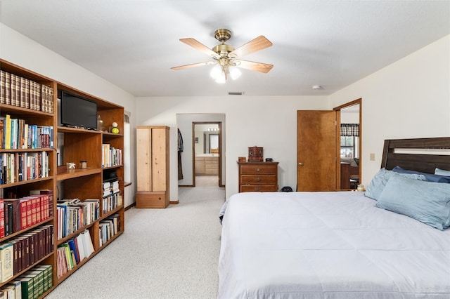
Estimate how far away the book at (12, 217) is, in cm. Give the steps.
Edge pixels: (11, 199), (13, 233)
Real size ≈ 24.7 cm
Size in pixels = √((13 − 11)² + (233 − 199)²) = 34 px
Focal length ≈ 220 px
Depth = focal length × real size ÷ size in pixels = 220 × 24.7 ÷ 34 = 159.8 cm
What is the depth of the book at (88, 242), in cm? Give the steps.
Edge pixels: (85, 230), (89, 255)
Real size ≈ 28.3 cm
Size in pixels = √((89 − 85)² + (255 − 230)²) = 25 px
Depth = focal length × real size ÷ size in pixels = 220 × 28.3 ÷ 25 = 249.0 cm
